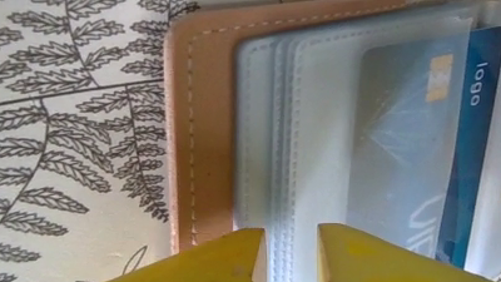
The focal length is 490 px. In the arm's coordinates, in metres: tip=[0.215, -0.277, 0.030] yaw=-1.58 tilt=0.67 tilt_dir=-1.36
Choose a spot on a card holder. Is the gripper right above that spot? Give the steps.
Card holder: pixel (202, 133)
Spot straight below the gripper: (266, 227)
Error right in the image ≈ -0.011 m
Error up in the image ≈ 0.023 m
Image right, in the arm's axes = (cos(yaw), sin(yaw)) = (cos(-1.58), sin(-1.58)) = (-0.009, -1.000)
Image up, in the arm's axes = (-sin(yaw), cos(yaw)) = (1.000, -0.009)
Move = error right × image right + error up × image up = -0.011 × (-0.009, -1.000) + 0.023 × (1.000, -0.009) = (0.023, 0.011) m
New position = tip + move = (0.215, -0.277) + (0.023, 0.011) = (0.238, -0.266) m
Distance to move = √(0.023² + 0.011²) = 0.025 m
Lined up (within 0.02 m)? 0.025 ≥ 0.02, so no
